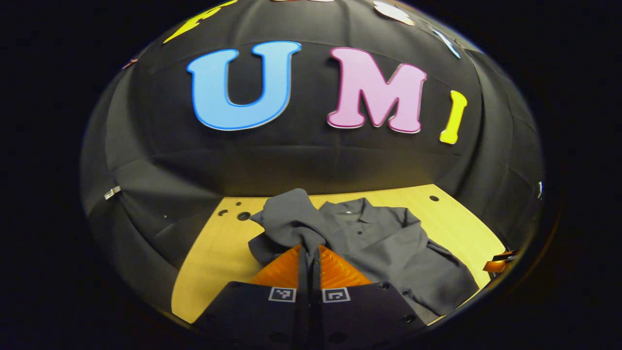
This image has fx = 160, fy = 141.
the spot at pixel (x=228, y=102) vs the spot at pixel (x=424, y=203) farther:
The spot at pixel (x=424, y=203).
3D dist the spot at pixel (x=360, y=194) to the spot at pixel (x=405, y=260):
0.375m.
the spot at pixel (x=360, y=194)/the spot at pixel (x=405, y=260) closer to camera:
The spot at pixel (x=405, y=260).
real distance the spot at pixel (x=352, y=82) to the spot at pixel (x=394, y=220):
0.528m.
